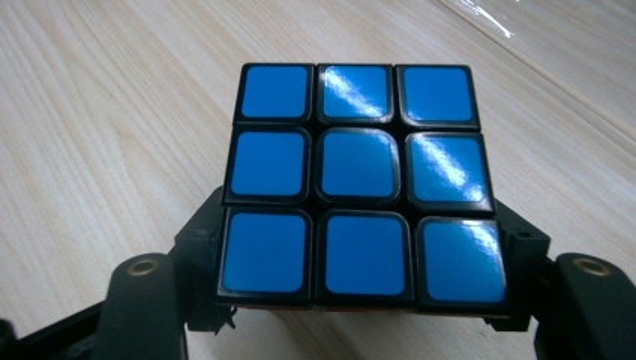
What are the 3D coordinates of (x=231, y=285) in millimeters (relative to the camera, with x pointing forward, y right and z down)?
(61, -16, 20)

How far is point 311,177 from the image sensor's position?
68 mm

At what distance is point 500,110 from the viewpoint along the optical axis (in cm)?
14.2

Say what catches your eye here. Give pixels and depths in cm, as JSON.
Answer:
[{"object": "puzzle cube", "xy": [359, 183], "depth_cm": 6.7}]

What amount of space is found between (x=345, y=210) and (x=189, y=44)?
0.134m

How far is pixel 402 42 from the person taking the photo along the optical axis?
0.156m

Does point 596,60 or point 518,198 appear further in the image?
point 596,60

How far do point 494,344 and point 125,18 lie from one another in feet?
0.699

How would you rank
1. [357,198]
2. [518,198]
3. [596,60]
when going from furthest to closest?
[596,60], [518,198], [357,198]

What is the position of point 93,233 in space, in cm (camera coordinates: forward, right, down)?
(12.1, -8.4, 2.0)

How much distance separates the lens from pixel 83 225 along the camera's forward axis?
0.122m

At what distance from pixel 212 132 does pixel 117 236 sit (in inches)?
2.11

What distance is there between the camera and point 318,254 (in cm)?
6.2

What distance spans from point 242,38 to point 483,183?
134mm

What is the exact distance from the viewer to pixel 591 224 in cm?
12.3

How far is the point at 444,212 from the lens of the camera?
0.214ft

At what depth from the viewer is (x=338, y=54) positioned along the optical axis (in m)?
0.154

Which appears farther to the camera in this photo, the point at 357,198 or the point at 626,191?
the point at 626,191
